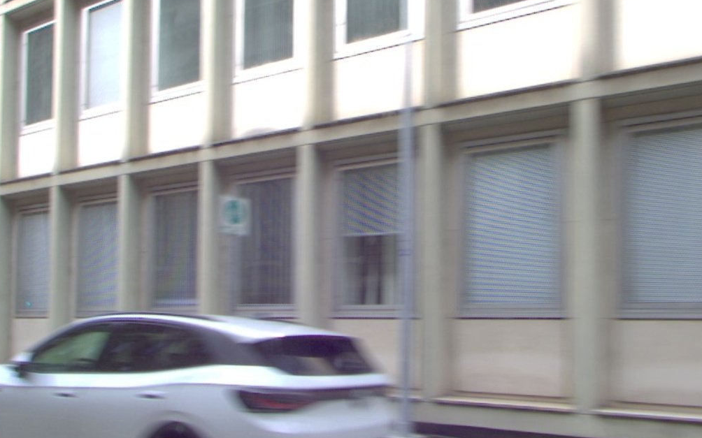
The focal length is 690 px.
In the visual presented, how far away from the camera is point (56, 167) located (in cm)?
1320

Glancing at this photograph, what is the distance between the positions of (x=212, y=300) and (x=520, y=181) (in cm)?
508

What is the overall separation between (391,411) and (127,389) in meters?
2.01

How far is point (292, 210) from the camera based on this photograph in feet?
36.0

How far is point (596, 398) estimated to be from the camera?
7.74m

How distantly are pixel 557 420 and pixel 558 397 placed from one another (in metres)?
0.40

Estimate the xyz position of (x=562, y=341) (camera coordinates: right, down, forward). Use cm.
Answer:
(256, 143, 833)

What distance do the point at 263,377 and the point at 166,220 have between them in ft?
28.5

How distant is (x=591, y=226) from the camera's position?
804 centimetres

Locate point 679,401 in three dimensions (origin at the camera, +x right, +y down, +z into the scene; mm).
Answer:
(3628, 1946, 7614)

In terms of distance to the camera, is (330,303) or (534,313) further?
(330,303)

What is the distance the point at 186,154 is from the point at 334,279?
343cm

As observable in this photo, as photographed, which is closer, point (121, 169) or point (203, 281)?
point (203, 281)

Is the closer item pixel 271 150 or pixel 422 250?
pixel 422 250

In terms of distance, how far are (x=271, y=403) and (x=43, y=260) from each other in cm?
1105

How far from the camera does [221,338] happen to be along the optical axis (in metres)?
4.77

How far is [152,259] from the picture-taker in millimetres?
11991

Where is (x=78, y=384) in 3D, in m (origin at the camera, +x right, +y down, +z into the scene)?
(-2.15, 1.25, 5.22)

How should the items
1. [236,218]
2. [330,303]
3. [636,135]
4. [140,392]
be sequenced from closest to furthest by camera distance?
[140,392] → [236,218] → [636,135] → [330,303]

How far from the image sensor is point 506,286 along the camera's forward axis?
29.0 ft

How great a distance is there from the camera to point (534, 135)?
8.85 metres

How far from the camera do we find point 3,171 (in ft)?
46.6

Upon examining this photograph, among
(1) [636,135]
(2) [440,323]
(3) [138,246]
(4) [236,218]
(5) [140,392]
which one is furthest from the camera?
(3) [138,246]
